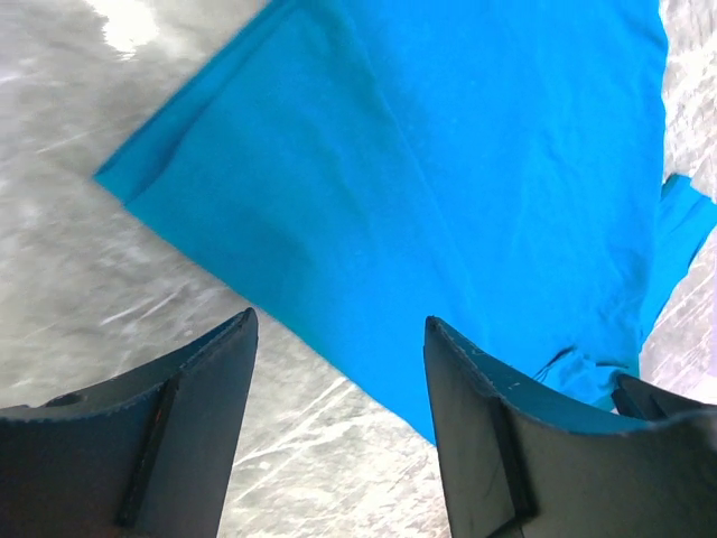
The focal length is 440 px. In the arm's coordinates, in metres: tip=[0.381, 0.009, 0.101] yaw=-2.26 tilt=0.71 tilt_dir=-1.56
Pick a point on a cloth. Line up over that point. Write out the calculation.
Cloth: at (376, 165)
Spot straight below the gripper: (250, 244)
Error right in the image ≈ 0.071 m
Error up in the image ≈ 0.031 m
Image right, in the arm's axes = (cos(yaw), sin(yaw)) = (cos(-2.26), sin(-2.26)) = (-0.636, -0.772)
Image up, in the arm's axes = (-sin(yaw), cos(yaw)) = (0.772, -0.636)
Move = error right * image right + error up * image up = 0.071 * (-0.636, -0.772) + 0.031 * (0.772, -0.636) = (-0.021, -0.075) m
Goal = tip + move = (0.381, 0.009) + (-0.021, -0.075) = (0.360, -0.066) m
Distance to move = sqrt((-0.021)^2 + (-0.075)^2) = 0.078 m
Lined up already (within 0.02 m)? 0.078 >= 0.02, so no
